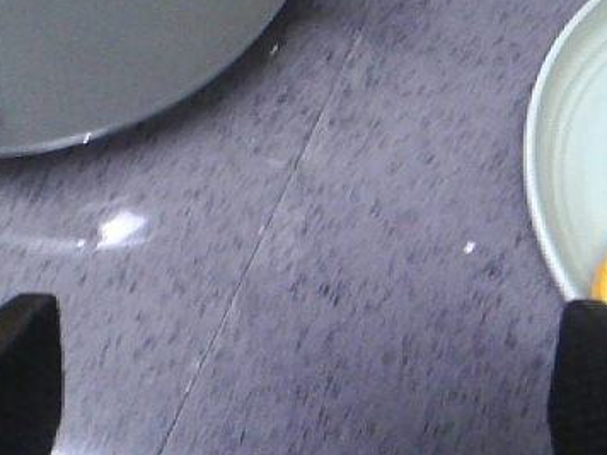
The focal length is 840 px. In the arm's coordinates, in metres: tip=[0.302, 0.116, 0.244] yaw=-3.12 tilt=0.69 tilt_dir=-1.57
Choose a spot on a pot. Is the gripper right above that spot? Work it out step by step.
Pot: at (33, 36)
Where the gripper would land: (303, 400)
Offset right in the picture ≈ -0.076 m
Offset up in the picture ≈ 0.090 m
Picture right, in the arm's axes = (cos(yaw), sin(yaw)) = (cos(-3.12), sin(-3.12)) = (-1.000, -0.022)
Picture up, in the arm's axes = (-sin(yaw), cos(yaw)) = (0.022, -1.000)
Move = offset right × picture right + offset up × picture up = -0.076 × (-1.000, -0.022) + 0.090 × (0.022, -1.000) = (0.078, -0.088) m
New position = tip + move = (0.302, 0.116) + (0.078, -0.088) = (0.380, 0.028) m
Distance to move = √(0.078² + (-0.088)²) = 0.118 m
Lined up (within 0.02 m)? 0.118 ≥ 0.02, so no
